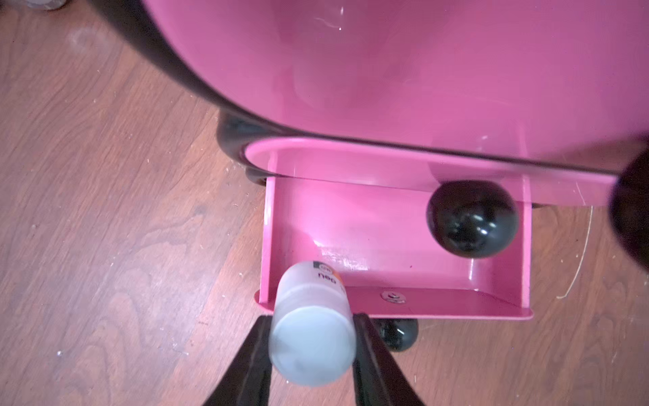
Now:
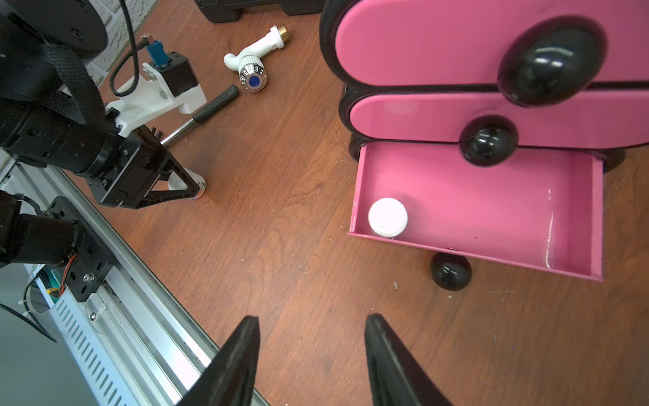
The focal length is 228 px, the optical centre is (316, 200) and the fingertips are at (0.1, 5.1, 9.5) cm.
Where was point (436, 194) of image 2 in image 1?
[367, 226]
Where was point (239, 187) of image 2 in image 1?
[31, 215]
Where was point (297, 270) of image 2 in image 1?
[172, 351]
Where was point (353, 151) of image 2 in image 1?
[255, 179]
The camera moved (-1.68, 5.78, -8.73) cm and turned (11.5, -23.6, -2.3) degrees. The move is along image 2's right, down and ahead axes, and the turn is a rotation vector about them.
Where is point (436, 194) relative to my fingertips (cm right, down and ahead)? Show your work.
Match in image 1: (367, 226)
Lens distortion: small
Without the rotation = (367, 226) rotated by (-11.5, 23.6, 2.3) degrees = (487, 291)
Parallax in y = 291 − 194 = 97 px
Pixels from centre = 291 − 200 = 91 px
Depth = (focal length × move down − pixels from centre × move ahead) ÷ parallax = (228 × 5.78 − 91 × (-8.73)) ÷ 97 = (1317.84 − (-794.43)) ÷ 97 = 2112.27 ÷ 97 = 21.8 cm
Right of the camera = (x − centre x) × depth ÷ focal length = (436 − 316) × 21.8 ÷ 228 = 11.5 cm
Down from the camera = (y − centre y) × depth ÷ focal length = (194 − 200) × 21.8 ÷ 228 = -0.6 cm
Offset = (right, down, depth) − fingertips = (11.5, -0.6, 21.8) − (0.1, 5.1, 9.5) = (11.4, -5.7, 12.3) cm
Would closing now pinch that exact spot? no
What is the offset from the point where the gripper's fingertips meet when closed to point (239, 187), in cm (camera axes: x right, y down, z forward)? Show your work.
Match in image 1: (31, 215)
Lens distortion: small
Without the rotation = (31, 215) rotated by (-11.5, 23.6, 2.3) degrees = (192, 244)
Parallax in y = 244 − 187 = 57 px
Pixels from centre = 244 − 200 = 44 px
Depth = (focal length × move down − pixels from centre × move ahead) ÷ parallax = (228 × 5.78 − 44 × (-8.73)) ÷ 57 = (1317.84 − (-384.12)) ÷ 57 = 1701.96 ÷ 57 = 29.9 cm
Right of the camera = (x − centre x) × depth ÷ focal length = (239 − 316) × 29.9 ÷ 228 = -10.1 cm
Down from the camera = (y − centre y) × depth ÷ focal length = (187 − 200) × 29.9 ÷ 228 = -1.7 cm
Offset = (right, down, depth) − fingertips = (-10.1, -1.7, 29.9) − (0.1, 5.1, 9.5) = (-10.2, -6.8, 20.4) cm
Would closing now pinch that exact spot? no
